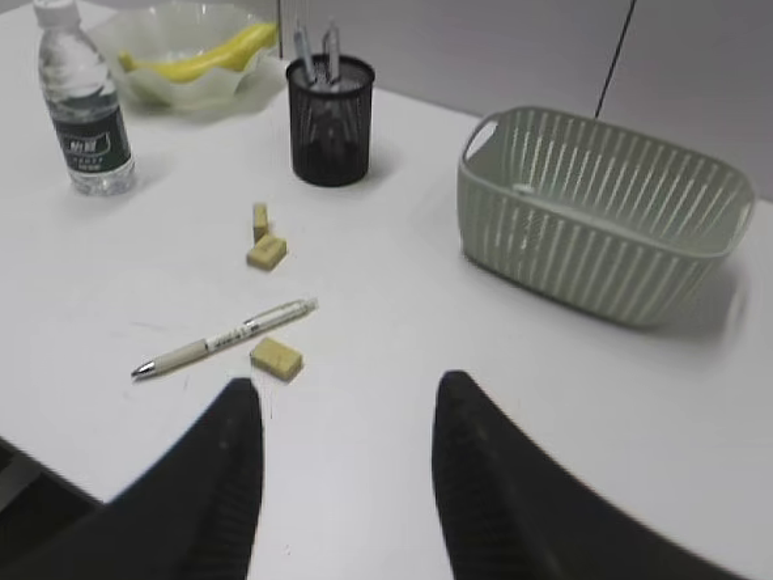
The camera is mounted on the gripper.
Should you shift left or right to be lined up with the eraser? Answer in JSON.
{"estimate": "left"}
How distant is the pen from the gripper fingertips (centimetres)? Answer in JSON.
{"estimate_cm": 35.7}
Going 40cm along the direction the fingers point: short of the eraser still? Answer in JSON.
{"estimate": false}
